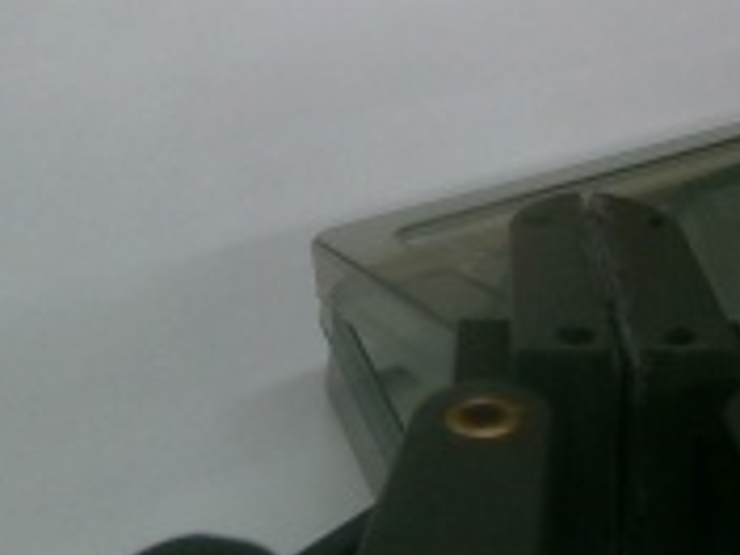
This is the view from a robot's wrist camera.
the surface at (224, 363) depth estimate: 22 cm
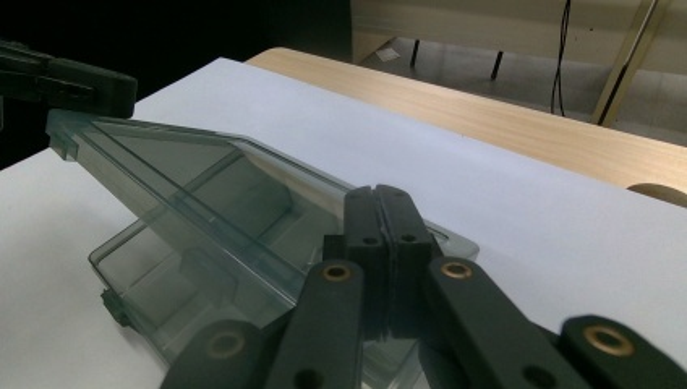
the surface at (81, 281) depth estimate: 26 cm
